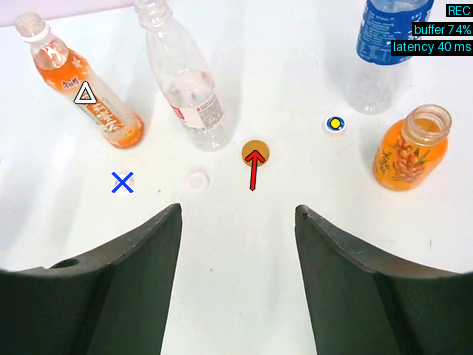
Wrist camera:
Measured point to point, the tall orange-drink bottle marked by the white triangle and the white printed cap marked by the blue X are 15 cm apart.
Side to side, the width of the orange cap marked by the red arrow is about 4 cm.
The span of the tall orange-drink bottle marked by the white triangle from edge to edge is 5 cm.
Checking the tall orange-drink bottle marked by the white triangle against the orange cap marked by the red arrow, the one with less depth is the tall orange-drink bottle.
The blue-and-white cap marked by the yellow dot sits 41 cm from the camera.
